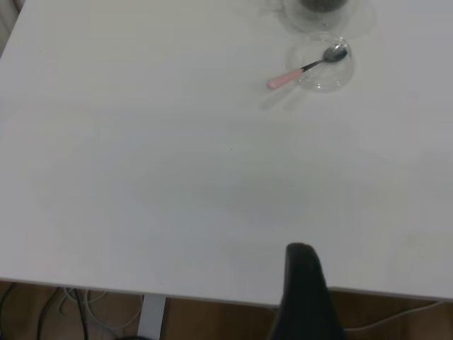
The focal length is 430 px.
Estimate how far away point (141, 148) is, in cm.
52.8
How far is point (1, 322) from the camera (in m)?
1.269
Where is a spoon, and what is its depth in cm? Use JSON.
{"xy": [335, 53], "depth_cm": 57.9}
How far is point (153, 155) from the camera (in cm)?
52.4
